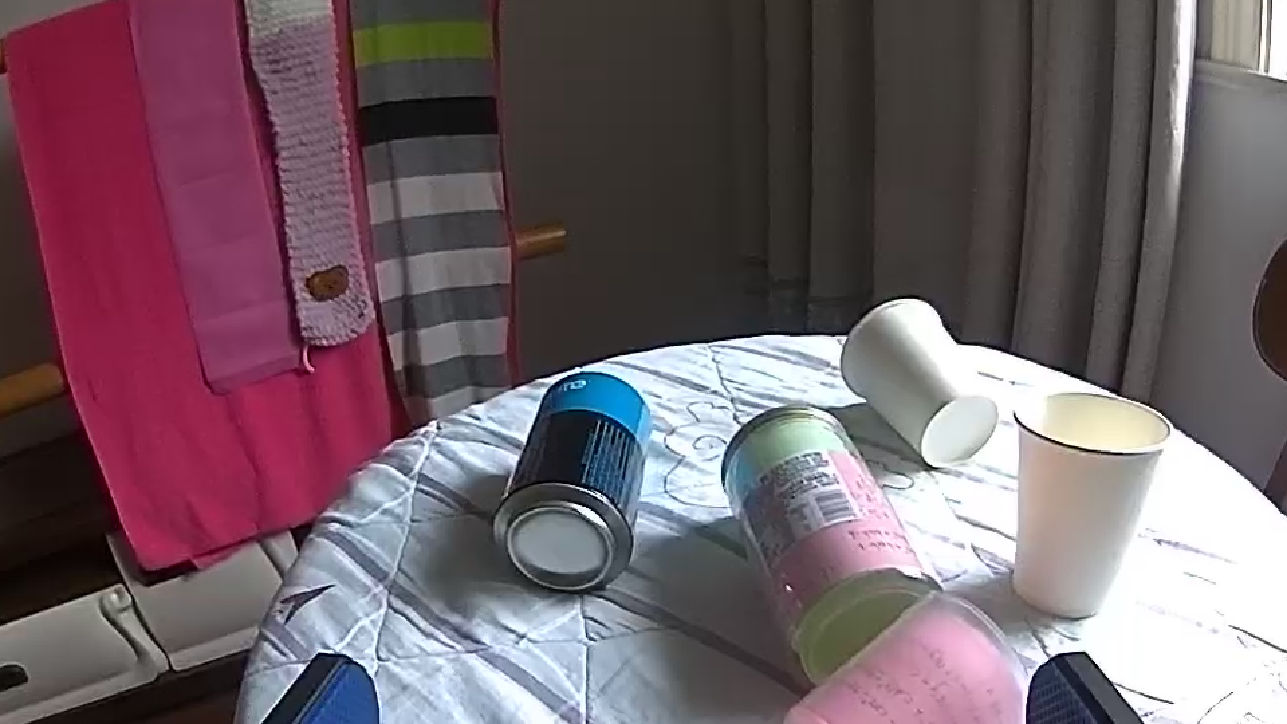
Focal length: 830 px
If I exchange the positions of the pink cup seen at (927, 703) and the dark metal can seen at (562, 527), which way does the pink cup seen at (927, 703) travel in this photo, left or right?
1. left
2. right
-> 1
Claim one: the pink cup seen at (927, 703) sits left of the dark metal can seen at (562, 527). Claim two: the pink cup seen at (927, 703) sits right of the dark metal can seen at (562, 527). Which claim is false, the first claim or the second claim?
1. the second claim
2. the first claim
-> 2
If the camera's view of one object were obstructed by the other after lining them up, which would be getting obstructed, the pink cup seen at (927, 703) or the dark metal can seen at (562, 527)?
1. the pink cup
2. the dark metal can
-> 2
